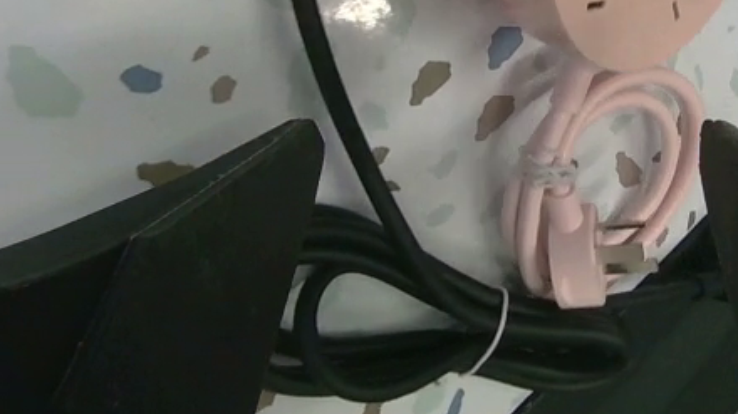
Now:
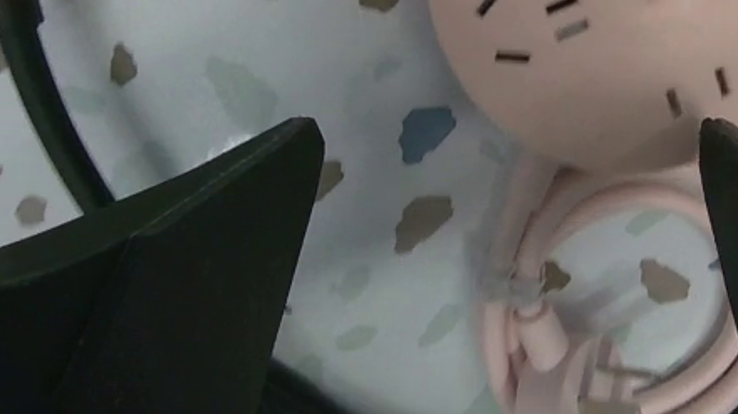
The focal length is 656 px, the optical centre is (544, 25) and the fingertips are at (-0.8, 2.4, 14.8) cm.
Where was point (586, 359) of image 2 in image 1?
[593, 221]
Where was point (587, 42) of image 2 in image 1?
out of view
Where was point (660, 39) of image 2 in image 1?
out of view
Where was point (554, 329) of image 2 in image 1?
[575, 203]
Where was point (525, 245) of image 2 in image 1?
[566, 140]
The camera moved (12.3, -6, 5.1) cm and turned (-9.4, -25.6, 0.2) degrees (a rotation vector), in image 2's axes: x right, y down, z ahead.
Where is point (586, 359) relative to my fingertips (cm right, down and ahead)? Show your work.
In image 1: (593, 221)
Lens distortion: small
Without the rotation = (593, 221) rotated by (9.4, 25.6, -0.2) degrees = (913, 126)
Shift in x = 913 - 586 = 327 px
Pixels from centre = 913 - 544 = 369 px
Depth = (focal length * move right - pixels from centre * move ahead) / shift = (656 * 12.3 - 369 * 5.1) / 327 = (8068.8 - 1881.9) / 327 = 6186.9 / 327 = 18.9 cm
Right of the camera = (x - centre x) * depth / focal length = (586 - 544) * 18.9 / 656 = 1.2 cm
Down from the camera = (y - centre y) * depth / focal length = (359 - 25) * 18.9 / 656 = 9.6 cm
Offset = (right, down, depth) - fingertips = (1.2, 9.6, 18.9) - (-0.8, 2.4, 14.8) = (2.0, 7.2, 4.1) cm
Between the fingers? no
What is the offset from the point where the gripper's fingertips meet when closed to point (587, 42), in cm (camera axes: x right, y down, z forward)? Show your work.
In image 1: out of view, so can't triangulate
Depth ≈ 14.5 cm
Right of the camera = (x - centre x) * depth / focal length = (587 - 544) * 14.5 / 656 = 1.0 cm
Down from the camera = (y - centre y) * depth / focal length = (42 - 25) * 14.5 / 656 = 0.4 cm
Offset = (right, down, depth) - fingertips = (1.0, 0.4, 14.5) - (-0.8, 2.4, 14.8) = (1.8, -2.0, -0.3) cm
Between the fingers? maybe
